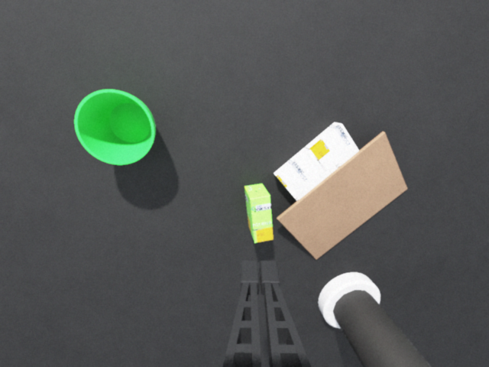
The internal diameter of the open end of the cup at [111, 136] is 6 cm.
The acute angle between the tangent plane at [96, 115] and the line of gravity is 14°.
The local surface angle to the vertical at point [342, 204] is 79°.
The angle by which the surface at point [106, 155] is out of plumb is 7°.
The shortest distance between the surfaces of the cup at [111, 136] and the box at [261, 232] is 11 cm.
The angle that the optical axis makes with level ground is 69°.
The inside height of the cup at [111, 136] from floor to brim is 4 cm.
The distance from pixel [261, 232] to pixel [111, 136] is 18 cm.
